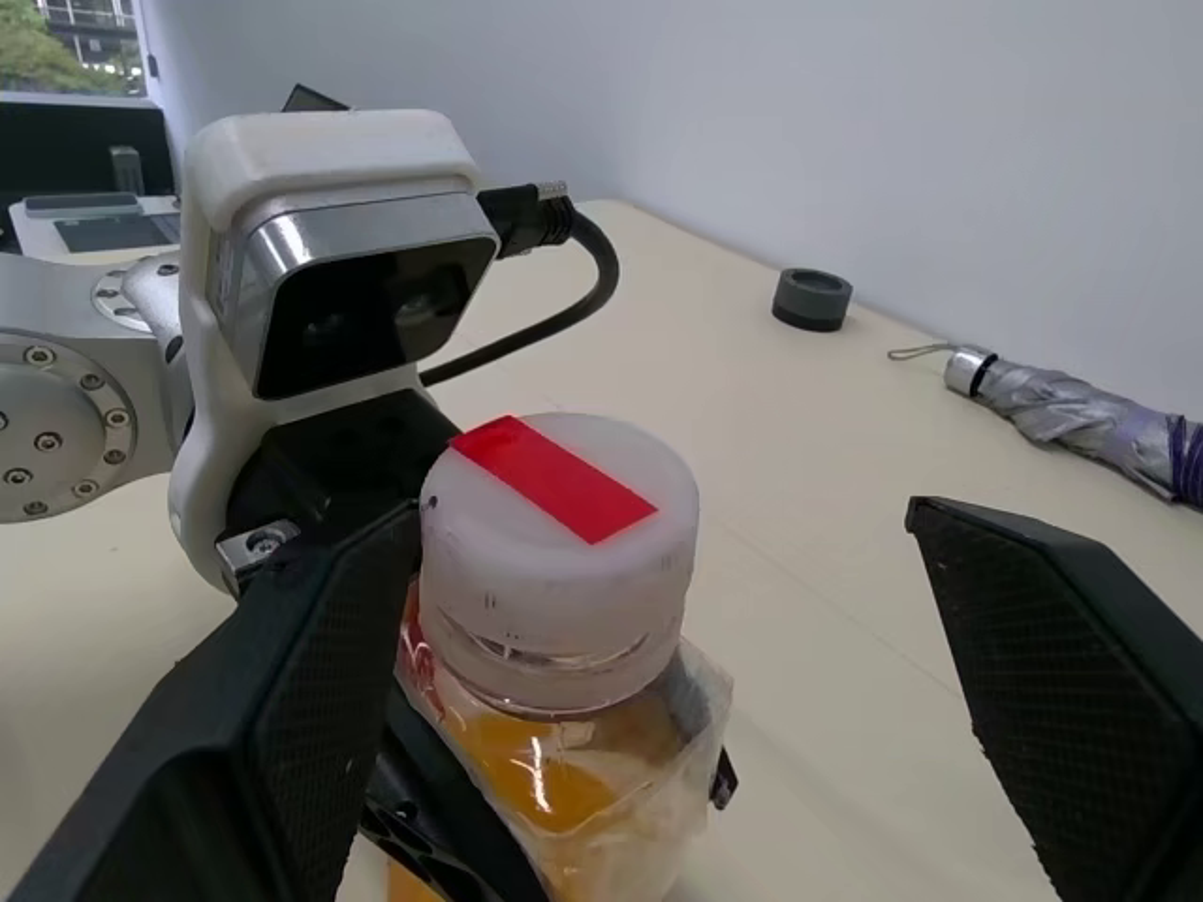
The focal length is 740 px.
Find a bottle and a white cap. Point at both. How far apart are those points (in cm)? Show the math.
Bottle: pixel (549, 662), depth ≈ 10.3 cm
White cap: pixel (557, 624), depth ≈ 9.9 cm
Offset in the image plane ≈ 0.6 cm
Depth offset = 10.3 − 9.9 = 0.4 cm
Distance = √(offset in the image plane² + depth offset²) = √(0.6² + 0.4²) = 0.7 cm
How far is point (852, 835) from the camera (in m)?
0.249
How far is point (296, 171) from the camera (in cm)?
11.6
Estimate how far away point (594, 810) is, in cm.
10.8
